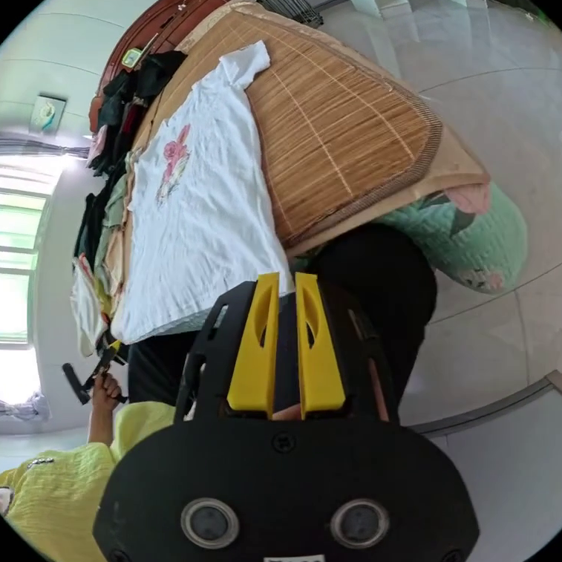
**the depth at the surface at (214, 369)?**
Around 68 mm.

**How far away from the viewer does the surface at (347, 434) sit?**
Close to 44 mm.

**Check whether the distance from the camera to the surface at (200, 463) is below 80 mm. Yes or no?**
Yes.

